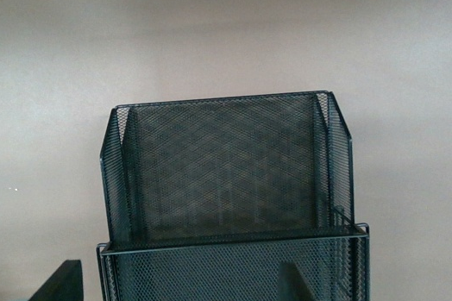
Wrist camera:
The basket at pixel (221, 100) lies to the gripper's right.
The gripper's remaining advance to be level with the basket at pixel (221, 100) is 0.278 meters.
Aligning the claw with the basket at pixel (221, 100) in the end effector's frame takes 0.034 meters right and 0.090 meters up.
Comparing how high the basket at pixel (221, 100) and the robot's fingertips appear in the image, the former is higher.
